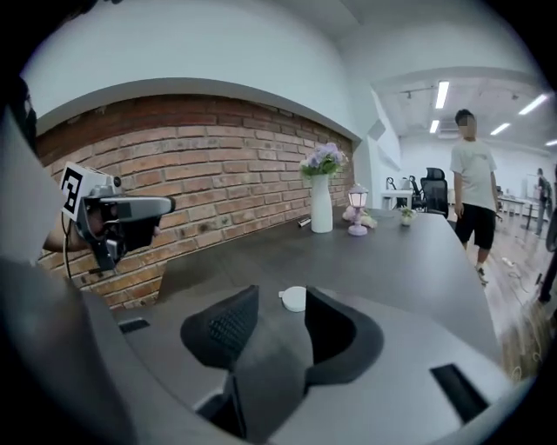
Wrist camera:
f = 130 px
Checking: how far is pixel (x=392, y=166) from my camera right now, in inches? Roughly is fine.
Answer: 111 in
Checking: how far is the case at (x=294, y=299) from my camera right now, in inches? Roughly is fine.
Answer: 8 in
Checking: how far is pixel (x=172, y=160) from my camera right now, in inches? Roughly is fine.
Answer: 16 in
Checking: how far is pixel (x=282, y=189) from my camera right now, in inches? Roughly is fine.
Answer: 29 in
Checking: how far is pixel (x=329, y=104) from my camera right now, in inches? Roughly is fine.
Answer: 29 in
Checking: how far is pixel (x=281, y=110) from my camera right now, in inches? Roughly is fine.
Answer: 26 in
